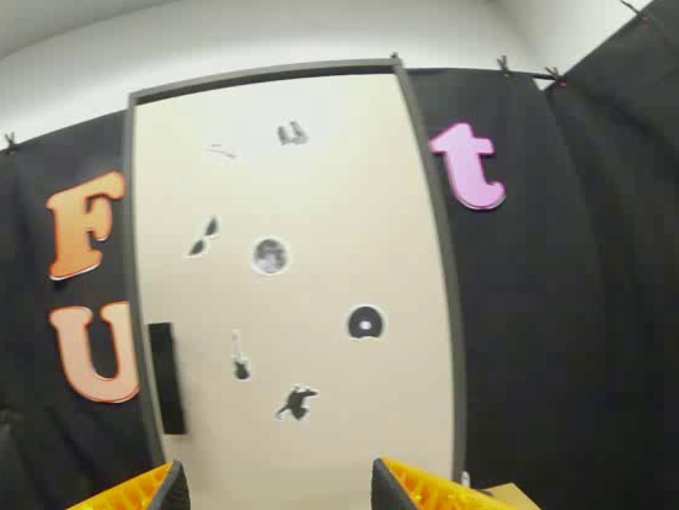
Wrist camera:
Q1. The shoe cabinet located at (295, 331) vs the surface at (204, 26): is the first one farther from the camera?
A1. Nope

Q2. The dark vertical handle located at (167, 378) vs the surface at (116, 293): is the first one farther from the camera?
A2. Nope

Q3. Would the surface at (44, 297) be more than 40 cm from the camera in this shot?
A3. Yep

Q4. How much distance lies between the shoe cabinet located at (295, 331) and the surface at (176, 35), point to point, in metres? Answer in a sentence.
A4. A string stretched from the shoe cabinet located at (295, 331) to the surface at (176, 35) would measure 1.554 m.

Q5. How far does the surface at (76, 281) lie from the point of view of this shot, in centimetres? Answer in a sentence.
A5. Seen from the camera, the surface at (76, 281) lies at a depth of 92.8 cm.

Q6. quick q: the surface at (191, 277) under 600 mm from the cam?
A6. Yep

